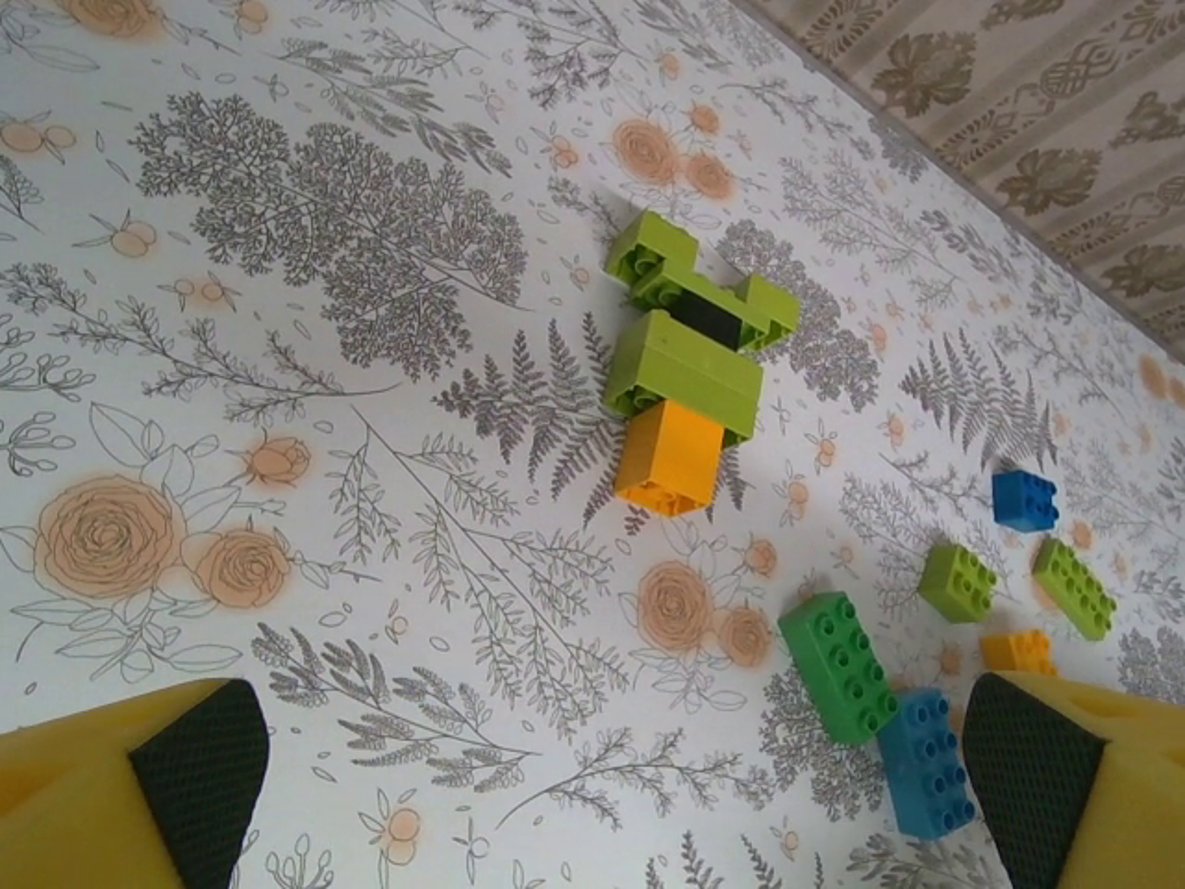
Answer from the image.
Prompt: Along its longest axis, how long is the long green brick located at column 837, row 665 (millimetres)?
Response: I make the long green brick located at column 837, row 665 about 68 mm.

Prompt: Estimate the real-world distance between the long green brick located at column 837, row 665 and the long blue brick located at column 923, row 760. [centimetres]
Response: About 6.9 cm, straight-line.

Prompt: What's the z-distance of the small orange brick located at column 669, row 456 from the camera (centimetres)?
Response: Somewhere near 30.3 cm.

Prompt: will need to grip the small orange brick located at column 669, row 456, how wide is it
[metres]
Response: Looks like 0.042 m.

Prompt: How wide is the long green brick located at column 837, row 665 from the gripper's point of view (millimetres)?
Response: Maybe 36 mm.

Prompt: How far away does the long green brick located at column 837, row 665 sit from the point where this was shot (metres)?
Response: The long green brick located at column 837, row 665 sits about 0.328 m away.

